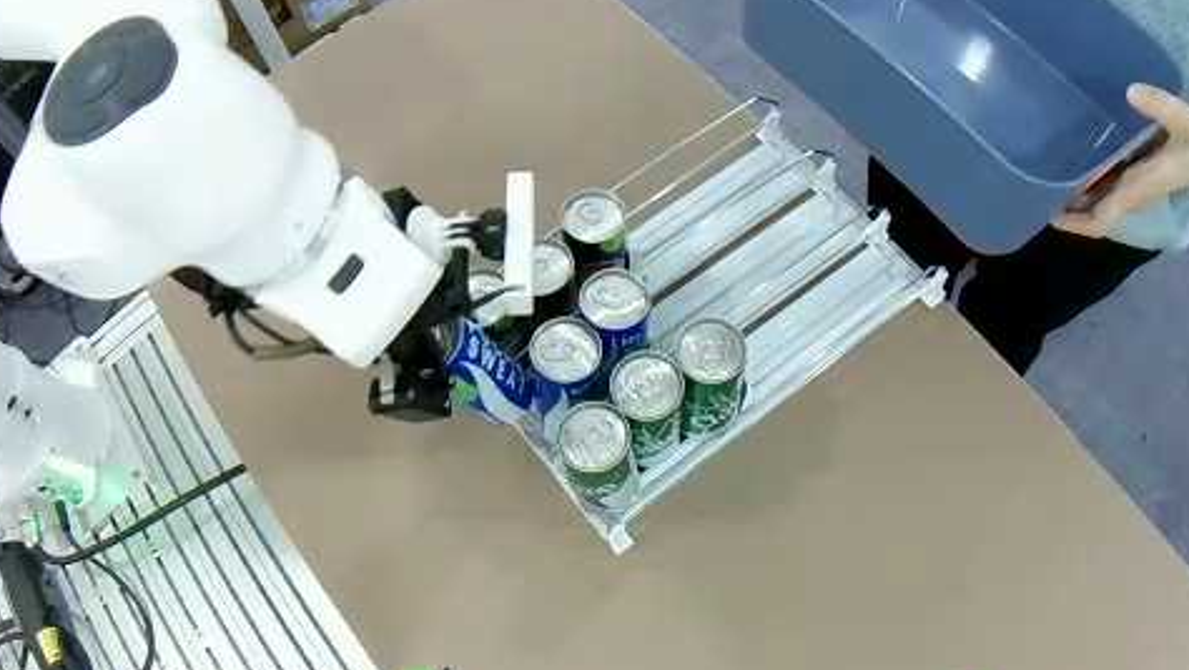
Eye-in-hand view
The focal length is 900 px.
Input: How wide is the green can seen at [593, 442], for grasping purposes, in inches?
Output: Something like 1.9 in.
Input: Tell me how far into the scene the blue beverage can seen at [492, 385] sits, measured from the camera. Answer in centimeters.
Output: About 63.5 cm from the camera.
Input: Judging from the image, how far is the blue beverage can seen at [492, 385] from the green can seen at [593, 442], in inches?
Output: Just about 3.4 in.
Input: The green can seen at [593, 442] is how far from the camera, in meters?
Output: Roughly 0.616 m from the viewpoint.
